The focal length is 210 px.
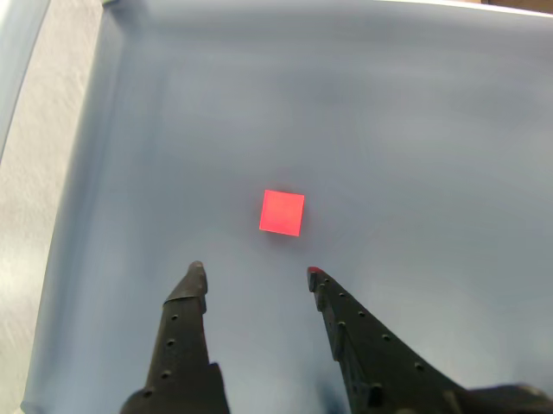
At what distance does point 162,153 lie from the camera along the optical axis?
0.666ft

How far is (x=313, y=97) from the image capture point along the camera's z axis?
197 mm

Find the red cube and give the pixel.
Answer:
[282, 213]

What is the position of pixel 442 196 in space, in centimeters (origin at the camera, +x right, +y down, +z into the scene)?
(14.6, -0.9, 18.0)

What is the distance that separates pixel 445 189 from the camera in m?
0.180

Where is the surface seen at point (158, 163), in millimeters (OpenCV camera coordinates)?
(-106, -41, 202)

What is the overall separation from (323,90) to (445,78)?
0.110 meters

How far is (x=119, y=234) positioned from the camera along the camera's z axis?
199 mm

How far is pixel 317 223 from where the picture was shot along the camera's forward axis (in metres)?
0.185

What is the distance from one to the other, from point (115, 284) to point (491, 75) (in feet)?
1.284

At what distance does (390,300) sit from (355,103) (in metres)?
0.173

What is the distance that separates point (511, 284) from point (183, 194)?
28.7 centimetres

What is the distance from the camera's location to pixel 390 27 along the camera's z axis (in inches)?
7.60

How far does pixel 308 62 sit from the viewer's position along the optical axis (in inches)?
7.86

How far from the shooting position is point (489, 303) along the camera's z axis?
0.168 metres
